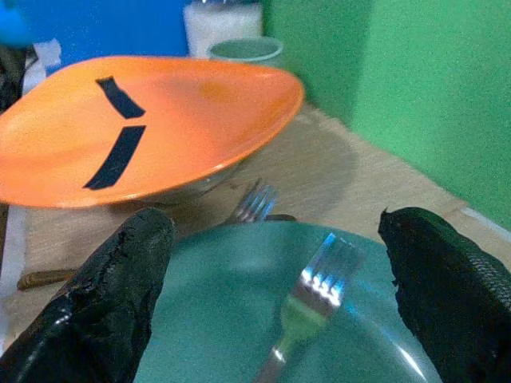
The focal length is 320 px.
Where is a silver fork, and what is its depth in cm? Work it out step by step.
Position in the image: (314, 298)
Opposite edges: (284, 302), (324, 326)
Span in the image = √((324 − 284)² + (326 − 302)²) = 47 px
Actual span ≈ 2.4 cm
Depth = focal length × actual span ÷ span in the image = 320 × 2.4 ÷ 47 = 16.3 cm
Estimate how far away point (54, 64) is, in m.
0.44
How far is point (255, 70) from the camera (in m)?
0.29
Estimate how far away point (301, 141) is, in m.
0.33
